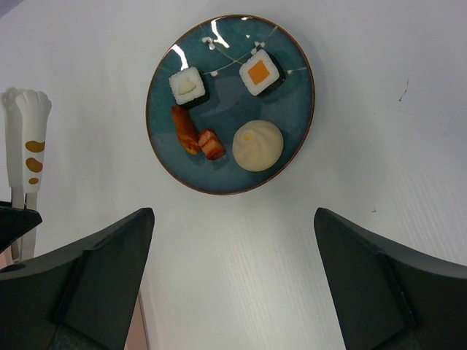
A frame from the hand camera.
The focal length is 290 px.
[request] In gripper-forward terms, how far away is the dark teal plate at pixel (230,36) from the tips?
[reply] roughly 274 millimeters
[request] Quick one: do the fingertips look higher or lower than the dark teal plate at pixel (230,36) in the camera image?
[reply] lower
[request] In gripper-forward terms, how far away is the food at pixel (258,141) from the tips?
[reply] roughly 142 millimeters
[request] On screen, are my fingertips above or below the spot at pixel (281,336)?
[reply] above
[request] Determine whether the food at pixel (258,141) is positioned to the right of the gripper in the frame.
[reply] yes
